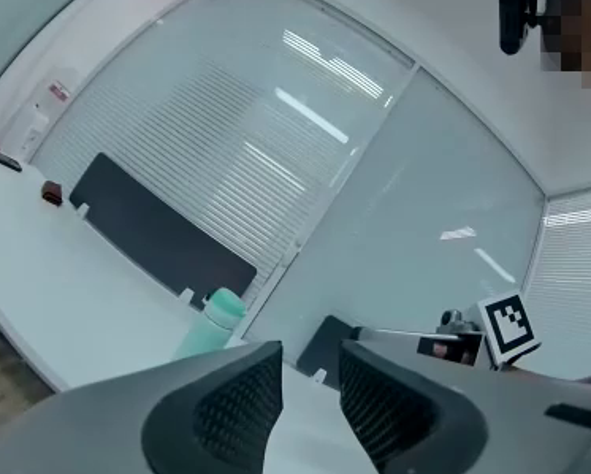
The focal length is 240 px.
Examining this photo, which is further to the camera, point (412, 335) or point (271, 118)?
point (271, 118)

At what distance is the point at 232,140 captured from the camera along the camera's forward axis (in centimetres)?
92.9

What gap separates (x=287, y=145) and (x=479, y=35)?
183.6 centimetres

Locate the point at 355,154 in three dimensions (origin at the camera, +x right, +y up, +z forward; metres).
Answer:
(0.264, 0.365, 0.996)

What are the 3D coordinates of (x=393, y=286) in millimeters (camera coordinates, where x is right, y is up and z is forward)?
(424, -217, 978)

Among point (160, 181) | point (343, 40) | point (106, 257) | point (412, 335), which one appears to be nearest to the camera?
point (412, 335)

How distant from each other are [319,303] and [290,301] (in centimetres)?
11.4

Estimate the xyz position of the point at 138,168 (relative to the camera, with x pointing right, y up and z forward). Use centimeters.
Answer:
(-64.5, 27.2, 87.0)

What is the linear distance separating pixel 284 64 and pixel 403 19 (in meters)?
0.915

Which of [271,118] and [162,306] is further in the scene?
[271,118]

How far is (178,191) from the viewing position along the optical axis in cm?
88.7

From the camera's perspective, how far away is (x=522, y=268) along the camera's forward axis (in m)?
1.098

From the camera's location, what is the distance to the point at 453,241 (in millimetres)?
1036

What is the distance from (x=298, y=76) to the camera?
989 millimetres

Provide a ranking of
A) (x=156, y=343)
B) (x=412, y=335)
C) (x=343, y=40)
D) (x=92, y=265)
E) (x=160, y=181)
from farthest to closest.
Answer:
(x=343, y=40), (x=160, y=181), (x=92, y=265), (x=156, y=343), (x=412, y=335)

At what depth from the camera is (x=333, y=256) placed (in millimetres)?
953

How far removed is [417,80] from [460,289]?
1.161 meters

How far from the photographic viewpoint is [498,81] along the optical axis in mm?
1159

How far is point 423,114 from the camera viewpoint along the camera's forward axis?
1068 mm

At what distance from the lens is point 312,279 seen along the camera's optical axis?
93.6cm

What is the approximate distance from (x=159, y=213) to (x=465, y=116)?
165.0 cm

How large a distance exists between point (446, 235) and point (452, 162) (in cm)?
39.9
